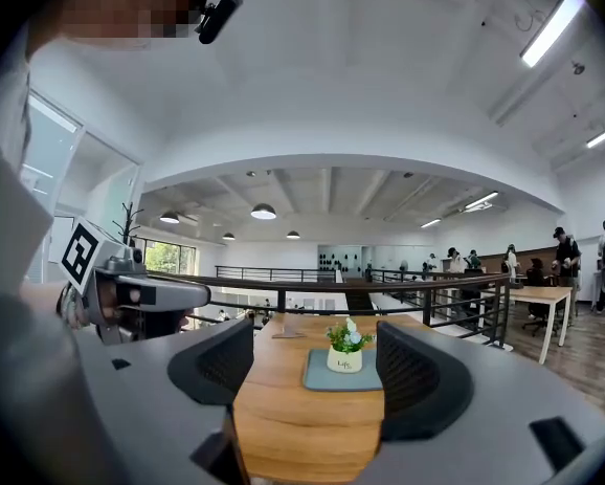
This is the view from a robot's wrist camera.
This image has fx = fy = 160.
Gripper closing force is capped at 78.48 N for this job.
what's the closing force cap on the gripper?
The closing force is capped at 78.48 N.
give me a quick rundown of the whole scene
A gripper is facing a wooden table with a small potted plant sitting on a flat blue-grey mat or tray. Behind it are dark railings around an open area, with several people and another table off to the right. The room is bright, with white walls and a white ceiling.
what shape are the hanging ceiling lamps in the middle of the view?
They're dome-shaped, like shallow upturned bowls.
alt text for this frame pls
Wide-angle view of a gripper's two dark jaws in front of a small potted plant on a wooden table, in a bright open upper-floor space.
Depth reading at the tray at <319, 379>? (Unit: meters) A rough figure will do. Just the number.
0.4
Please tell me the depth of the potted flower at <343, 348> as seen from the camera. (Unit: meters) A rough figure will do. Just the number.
0.5
